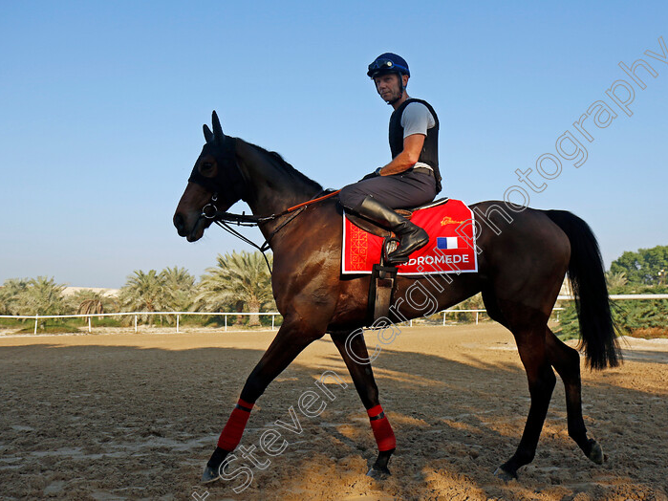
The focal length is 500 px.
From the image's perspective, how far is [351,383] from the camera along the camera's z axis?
27.6 ft

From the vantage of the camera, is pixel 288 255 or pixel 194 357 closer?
pixel 288 255

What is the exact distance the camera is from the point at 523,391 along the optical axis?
751cm

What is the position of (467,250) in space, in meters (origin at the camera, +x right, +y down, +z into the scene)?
(1.07, 0.00, 3.92)

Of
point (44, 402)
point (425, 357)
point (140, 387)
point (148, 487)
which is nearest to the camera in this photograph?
point (148, 487)

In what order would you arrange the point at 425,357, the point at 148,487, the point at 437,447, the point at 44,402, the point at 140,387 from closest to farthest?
1. the point at 148,487
2. the point at 437,447
3. the point at 44,402
4. the point at 140,387
5. the point at 425,357

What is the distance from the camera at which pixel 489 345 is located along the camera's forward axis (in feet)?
52.7

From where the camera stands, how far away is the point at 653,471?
3573 mm

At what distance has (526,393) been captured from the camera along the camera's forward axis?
7.30 metres

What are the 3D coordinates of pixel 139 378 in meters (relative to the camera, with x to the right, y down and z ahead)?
(-3.52, 2.31, 9.24)

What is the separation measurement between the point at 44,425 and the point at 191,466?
2.33 metres

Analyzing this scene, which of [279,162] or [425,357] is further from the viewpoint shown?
[425,357]

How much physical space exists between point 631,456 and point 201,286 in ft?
88.6

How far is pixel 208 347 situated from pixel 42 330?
11526 mm

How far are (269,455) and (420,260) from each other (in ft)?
6.83

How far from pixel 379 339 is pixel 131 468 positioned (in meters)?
15.0

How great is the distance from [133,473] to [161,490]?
20.0 inches

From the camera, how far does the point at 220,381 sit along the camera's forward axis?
892cm

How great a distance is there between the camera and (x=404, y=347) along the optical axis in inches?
638

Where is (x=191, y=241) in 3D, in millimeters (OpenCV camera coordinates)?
(-1210, -78, 4333)

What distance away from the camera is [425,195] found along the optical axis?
4.06m

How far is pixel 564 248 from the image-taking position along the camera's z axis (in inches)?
161

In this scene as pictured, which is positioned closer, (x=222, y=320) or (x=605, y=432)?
(x=605, y=432)
